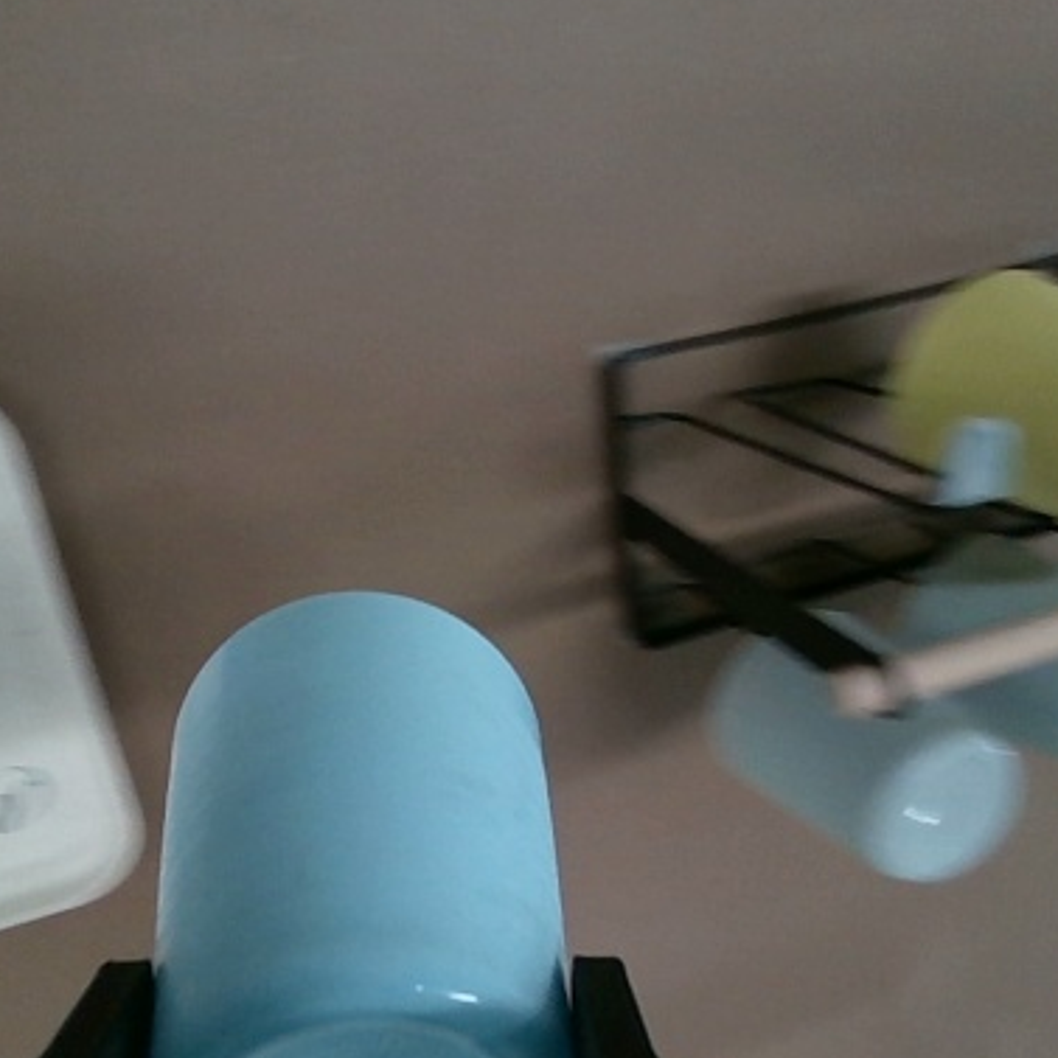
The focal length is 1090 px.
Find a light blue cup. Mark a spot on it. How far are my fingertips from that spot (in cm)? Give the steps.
Where the fingertips would meet: pixel (364, 1007), depth ≈ 16.4 cm
Light blue cup: pixel (363, 1045), depth ≈ 12.6 cm
Ahead = object depth - fingertip depth = 12.6 - 16.4 = -3.8 cm
Right of the fingertips ≈ 0.2 cm
Down from the fingertips ≈ -1.0 cm
Distance = sqrt(ahead^2 + right^2 + down^2) = sqrt((-3.8)^2 + 0.2^2 + (-1.0)^2) = 3.9 cm
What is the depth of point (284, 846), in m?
0.145
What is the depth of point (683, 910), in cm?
56.6
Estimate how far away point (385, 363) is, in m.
0.408
